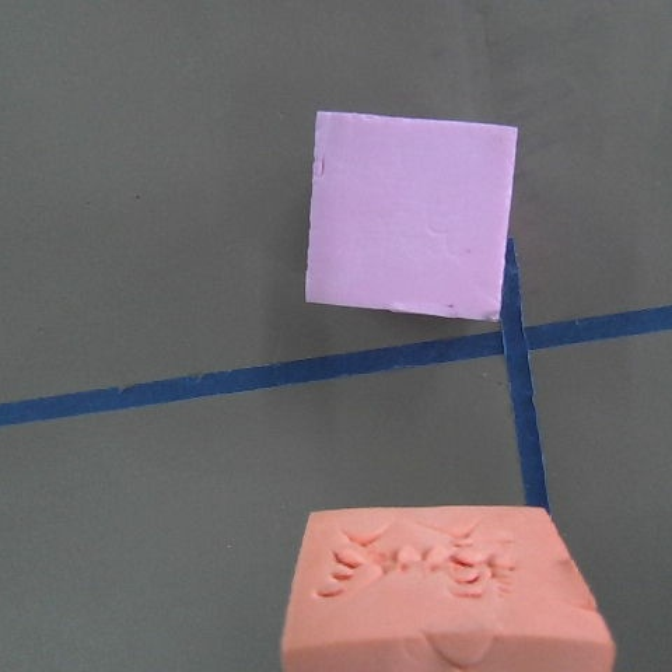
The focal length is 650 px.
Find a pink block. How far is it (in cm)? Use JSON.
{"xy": [412, 192], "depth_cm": 19.9}
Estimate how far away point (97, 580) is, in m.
0.28
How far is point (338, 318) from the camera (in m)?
0.27
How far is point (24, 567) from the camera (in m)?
0.28
